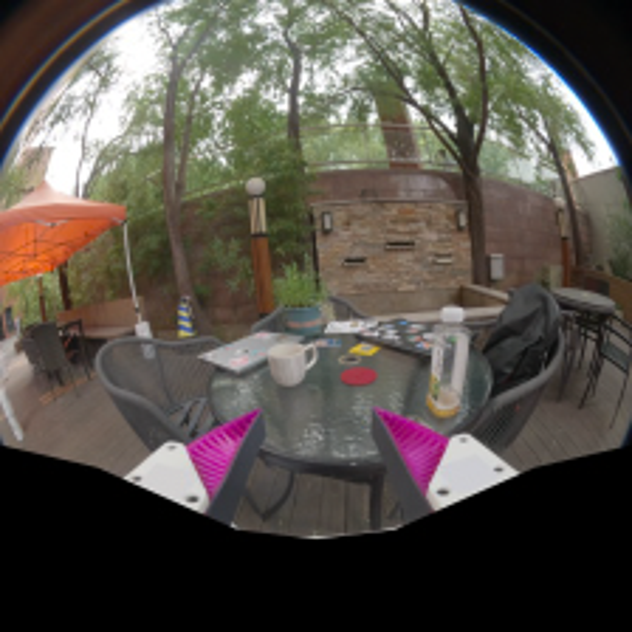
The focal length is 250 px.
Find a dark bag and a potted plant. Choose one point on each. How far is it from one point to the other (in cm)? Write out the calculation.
Dark bag: pixel (517, 348), depth: about 56.3 cm
Potted plant: pixel (300, 292), depth: about 87.3 cm
Offset across the image: about 70.4 cm
Depth offset = 87.3 - 56.3 = 31.0 cm
Total distance = sqrt(offset across the image^2 + depth offset^2) = sqrt(70.4^2 + 31.0^2) = 76.9 cm
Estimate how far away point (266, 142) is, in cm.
252.4
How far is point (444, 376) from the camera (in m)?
0.381
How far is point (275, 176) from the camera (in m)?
2.566
